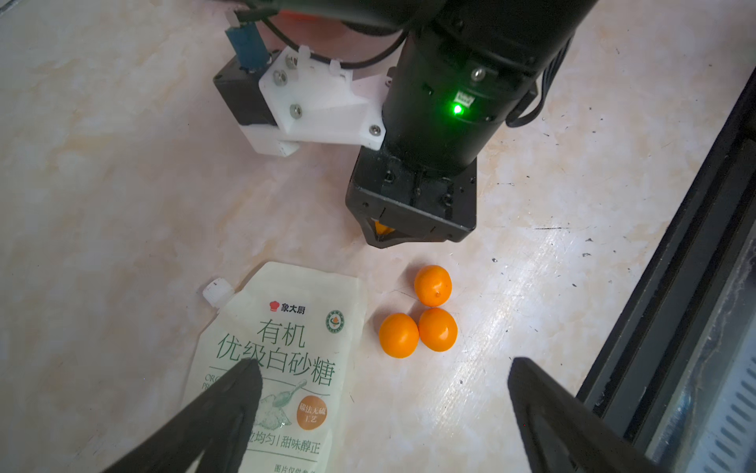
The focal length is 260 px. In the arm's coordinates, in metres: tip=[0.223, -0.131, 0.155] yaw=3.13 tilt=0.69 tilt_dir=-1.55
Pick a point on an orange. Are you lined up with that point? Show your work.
Orange: pixel (397, 334)
Where the gripper would land if it went straight down: (383, 326)
Error right in the image ≈ 0.011 m
Error up in the image ≈ -0.004 m
Image right, in the arm's axes = (cos(yaw), sin(yaw)) = (cos(3.13), sin(3.13)) = (-1.000, 0.012)
Image up, in the arm's axes = (-sin(yaw), cos(yaw)) = (-0.012, -1.000)
Move = error right × image right + error up × image up = 0.011 × (-1.000, 0.012) + (-0.004) × (-0.012, -1.000) = (-0.011, 0.004) m
Goal = tip + move = (0.223, -0.131) + (-0.011, 0.004) = (0.212, -0.127) m
Distance to move = √((-0.011)² + 0.004²) = 0.012 m
Lined up (within 0.02 m)? 0.012 < 0.02, so yes
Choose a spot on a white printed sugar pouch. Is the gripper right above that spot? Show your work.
White printed sugar pouch: pixel (289, 322)
Where the gripper would land if it went straight down: (383, 326)
Error right in the image ≈ -0.082 m
Error up in the image ≈ 0.003 m
Image right, in the arm's axes = (cos(yaw), sin(yaw)) = (cos(3.13), sin(3.13)) = (-1.000, 0.012)
Image up, in the arm's axes = (-sin(yaw), cos(yaw)) = (-0.012, -1.000)
Move = error right × image right + error up × image up = -0.082 × (-1.000, 0.012) + 0.003 × (-0.012, -1.000) = (0.082, -0.004) m
Goal = tip + move = (0.223, -0.131) + (0.082, -0.004) = (0.305, -0.135) m
Distance to move = √(0.082² + (-0.004)²) = 0.082 m
Lined up (within 0.02 m)? 0.082 ≥ 0.02, so no
